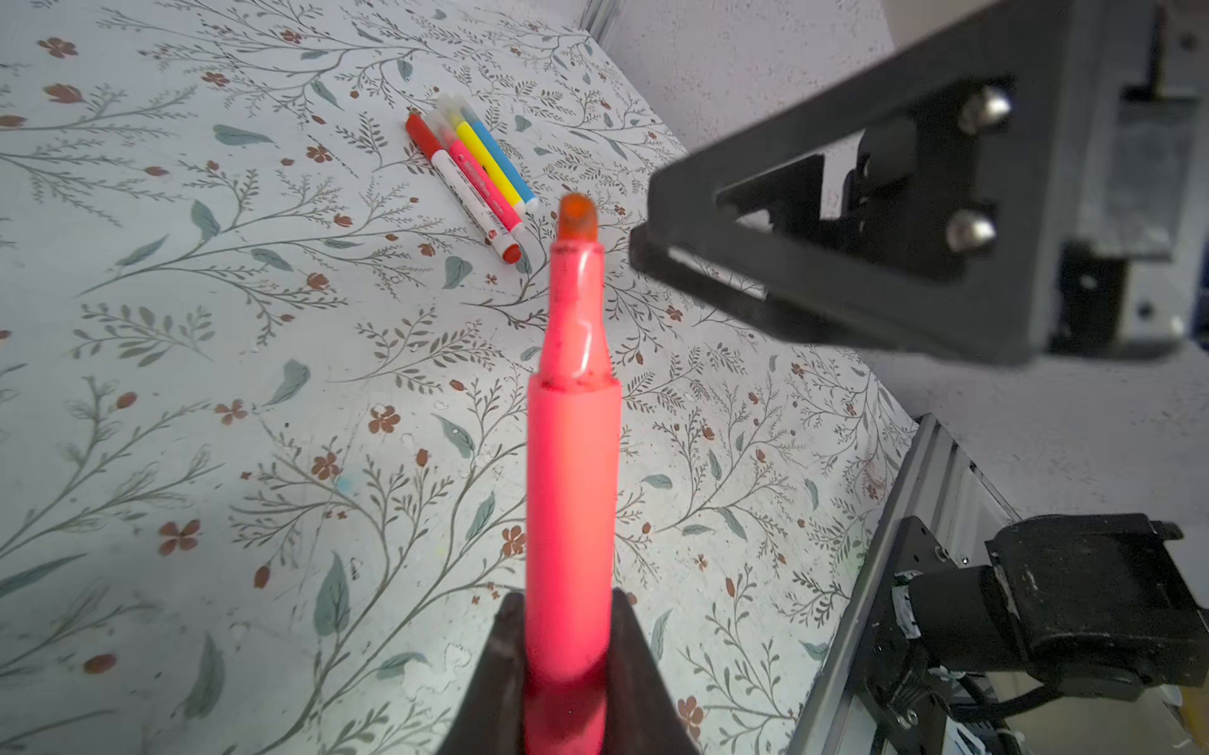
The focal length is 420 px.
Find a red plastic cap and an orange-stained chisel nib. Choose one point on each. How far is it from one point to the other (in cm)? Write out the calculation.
Red plastic cap: at (417, 129), depth ≈ 35.0 cm
Orange-stained chisel nib: at (573, 386), depth ≈ 6.1 cm
Offset across the image ≈ 22.8 cm
Depth offset = 35.0 - 6.1 = 28.9 cm
Total distance = √(offset across the image² + depth offset²) = √(22.8² + 28.9²) = 36.8 cm
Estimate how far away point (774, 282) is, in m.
0.10
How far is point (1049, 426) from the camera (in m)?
0.48
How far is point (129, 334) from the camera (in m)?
0.20
